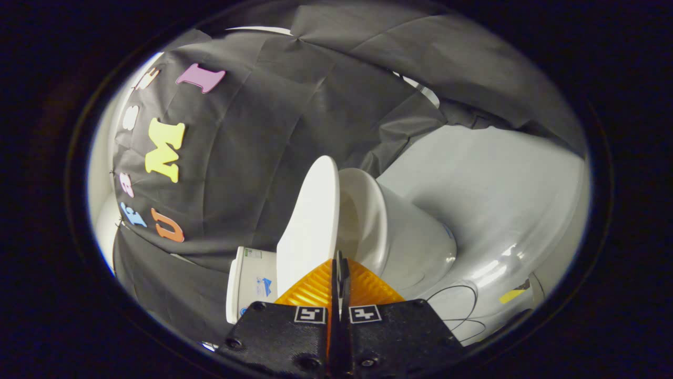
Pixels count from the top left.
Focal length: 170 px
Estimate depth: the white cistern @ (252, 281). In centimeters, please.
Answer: Close to 40.3 cm.
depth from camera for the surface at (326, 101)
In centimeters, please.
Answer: 73.9 cm from the camera.
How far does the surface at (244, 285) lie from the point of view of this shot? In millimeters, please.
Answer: That's 372 mm.
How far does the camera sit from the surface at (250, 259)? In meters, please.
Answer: The surface at (250, 259) sits about 0.483 m away.
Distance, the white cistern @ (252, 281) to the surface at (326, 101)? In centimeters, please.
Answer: My estimate is 93.5 cm.
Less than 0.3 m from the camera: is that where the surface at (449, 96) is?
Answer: No
